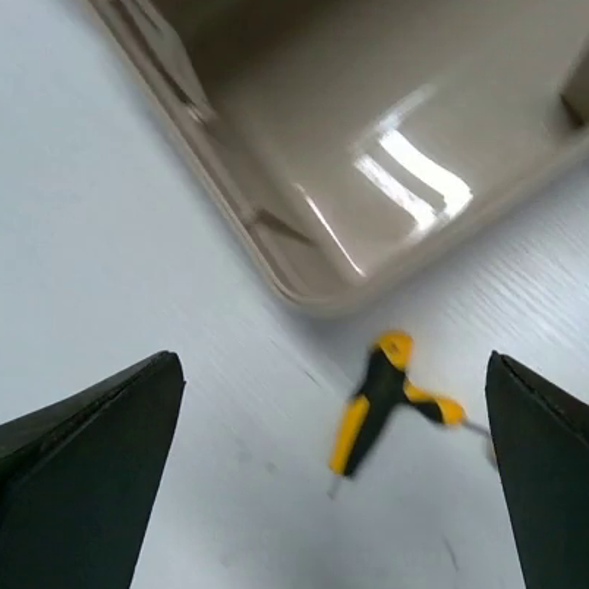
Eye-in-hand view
Prompt: Does hugging the left side of the frame give less or more clearance from the yellow-and-black hex key near (387, 389) than hugging the right side?
Response: more

Prompt: Cropping in from just one edge, from which edge, top or bottom, would the yellow-and-black hex key near (387, 389) survive longer than the lid near (364, 97)?
Response: top

Prompt: Plotting raw top-origin pixel (x, y) centers on a standard y-up chart, which point sits nearer the chart's bottom, the lid near (364, 97) or the yellow-and-black hex key near (387, 389)?
Response: the lid

